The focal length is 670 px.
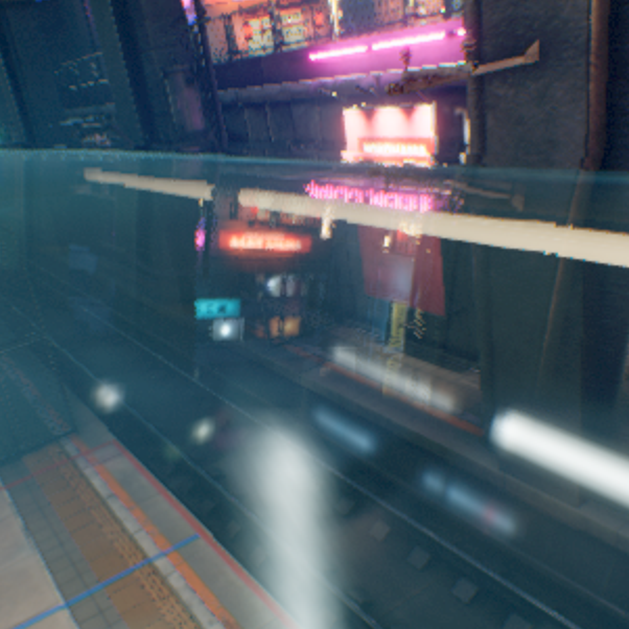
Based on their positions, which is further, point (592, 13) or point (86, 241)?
point (86, 241)

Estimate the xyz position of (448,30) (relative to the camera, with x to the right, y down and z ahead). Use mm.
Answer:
(2494, -5400, 13411)

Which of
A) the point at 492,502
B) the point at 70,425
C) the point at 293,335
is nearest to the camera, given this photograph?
the point at 492,502

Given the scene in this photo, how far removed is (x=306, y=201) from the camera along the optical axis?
278 centimetres

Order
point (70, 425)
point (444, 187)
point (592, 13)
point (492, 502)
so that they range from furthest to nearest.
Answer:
1. point (70, 425)
2. point (492, 502)
3. point (592, 13)
4. point (444, 187)

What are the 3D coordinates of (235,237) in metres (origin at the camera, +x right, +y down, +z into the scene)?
(-2.76, -2.55, 22.59)

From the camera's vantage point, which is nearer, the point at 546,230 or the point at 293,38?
the point at 546,230

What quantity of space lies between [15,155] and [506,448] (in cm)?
910

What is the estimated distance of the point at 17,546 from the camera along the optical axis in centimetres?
1114

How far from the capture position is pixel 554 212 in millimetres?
1920

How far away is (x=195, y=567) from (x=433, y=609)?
3807 millimetres

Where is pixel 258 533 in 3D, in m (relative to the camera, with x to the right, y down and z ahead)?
(-1.11, 4.18, 12.41)

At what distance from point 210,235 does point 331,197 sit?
4601 millimetres

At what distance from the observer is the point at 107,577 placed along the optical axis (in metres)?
10.2

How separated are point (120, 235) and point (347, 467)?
21.8 m

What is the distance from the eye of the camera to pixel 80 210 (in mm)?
31258

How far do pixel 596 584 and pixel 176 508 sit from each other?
6904mm

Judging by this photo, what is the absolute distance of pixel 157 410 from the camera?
1799 cm

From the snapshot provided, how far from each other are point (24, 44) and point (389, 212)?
31.1m

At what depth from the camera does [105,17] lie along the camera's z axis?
18599 mm

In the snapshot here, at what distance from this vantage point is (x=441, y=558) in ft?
37.6

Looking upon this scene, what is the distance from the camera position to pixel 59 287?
31.2m

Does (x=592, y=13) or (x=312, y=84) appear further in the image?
(x=312, y=84)
